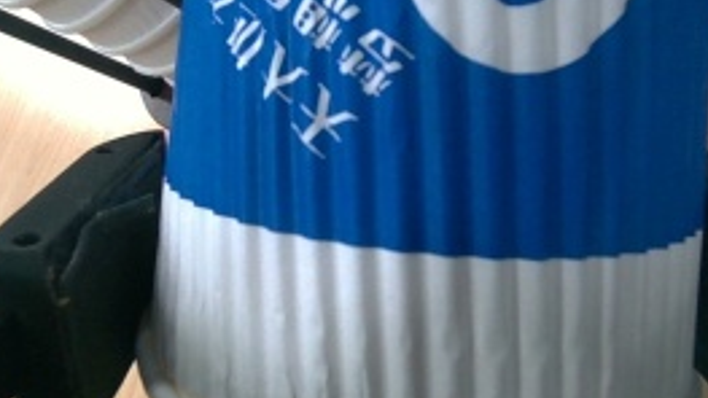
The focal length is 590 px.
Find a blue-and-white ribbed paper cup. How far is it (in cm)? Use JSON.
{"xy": [418, 337], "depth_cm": 5.2}
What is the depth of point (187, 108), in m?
0.06
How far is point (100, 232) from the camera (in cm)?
7.1
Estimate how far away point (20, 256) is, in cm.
6.3
